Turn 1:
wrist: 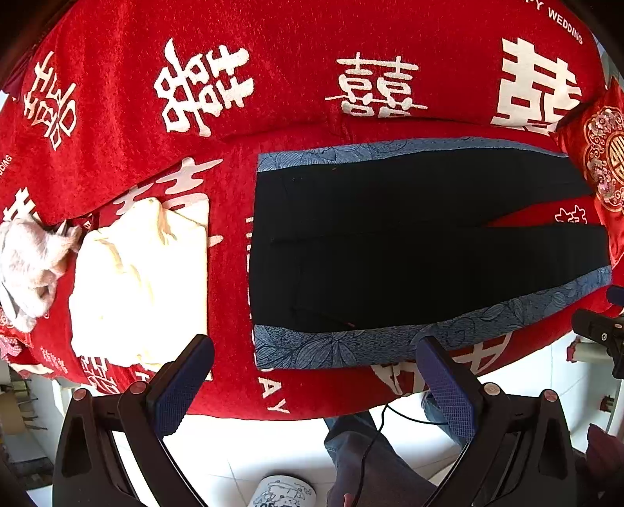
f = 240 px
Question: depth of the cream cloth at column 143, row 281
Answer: 36.9 cm

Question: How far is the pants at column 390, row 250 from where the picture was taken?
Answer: 32.1 cm

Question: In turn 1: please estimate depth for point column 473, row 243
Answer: 30.3 cm

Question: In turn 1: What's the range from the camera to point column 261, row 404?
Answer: 31.7 cm

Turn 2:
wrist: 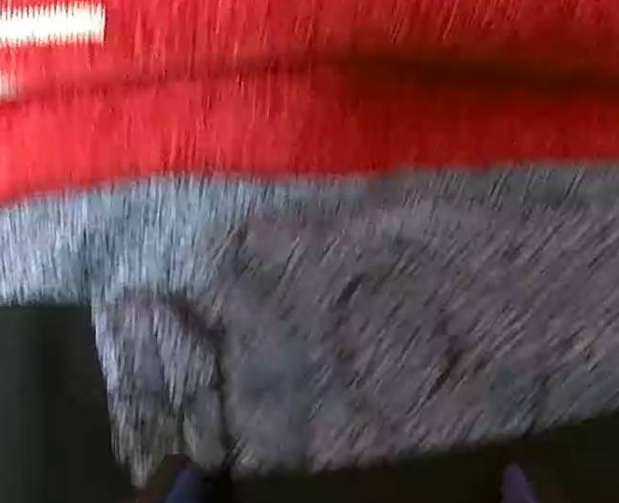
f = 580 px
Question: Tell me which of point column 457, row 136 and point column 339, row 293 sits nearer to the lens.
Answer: point column 339, row 293

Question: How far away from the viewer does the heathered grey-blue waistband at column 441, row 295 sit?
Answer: 15.7 cm

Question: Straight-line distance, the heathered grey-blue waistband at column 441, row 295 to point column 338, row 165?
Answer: 6.1 cm

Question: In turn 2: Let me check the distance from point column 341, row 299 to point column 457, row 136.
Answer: 7.9 cm

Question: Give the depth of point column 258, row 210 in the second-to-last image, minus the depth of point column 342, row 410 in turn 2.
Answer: 23.7 cm

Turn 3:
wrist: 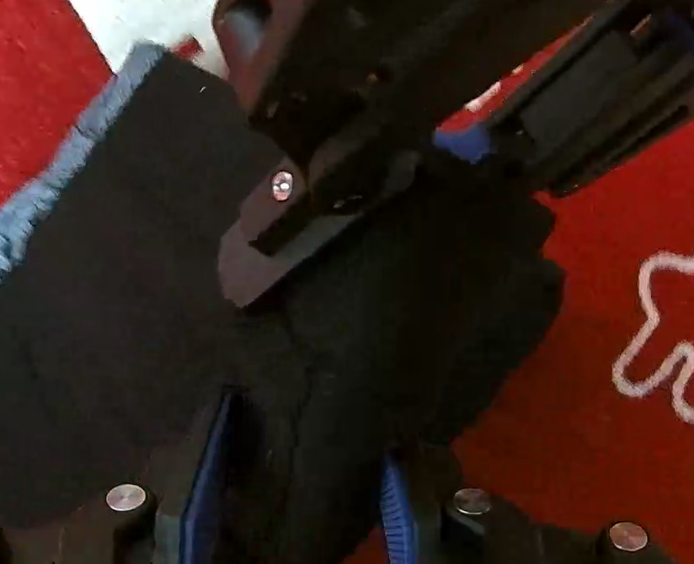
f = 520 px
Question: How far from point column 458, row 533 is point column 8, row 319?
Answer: 17.2 cm

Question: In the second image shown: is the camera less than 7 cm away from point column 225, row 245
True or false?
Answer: false

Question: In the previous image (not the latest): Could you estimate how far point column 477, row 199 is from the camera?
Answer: 17.1 cm

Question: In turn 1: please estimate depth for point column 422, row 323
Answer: 28.7 cm

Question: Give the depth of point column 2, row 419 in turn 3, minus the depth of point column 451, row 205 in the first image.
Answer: -18.2 cm

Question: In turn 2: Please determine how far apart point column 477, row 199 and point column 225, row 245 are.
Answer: 7.7 cm

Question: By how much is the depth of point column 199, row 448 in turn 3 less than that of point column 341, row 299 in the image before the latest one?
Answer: 6.6 cm

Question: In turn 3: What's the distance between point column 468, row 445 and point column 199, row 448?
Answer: 12.1 cm

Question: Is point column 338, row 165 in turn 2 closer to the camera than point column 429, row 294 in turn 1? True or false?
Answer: true

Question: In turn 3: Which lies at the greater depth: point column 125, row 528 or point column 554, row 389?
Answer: point column 554, row 389

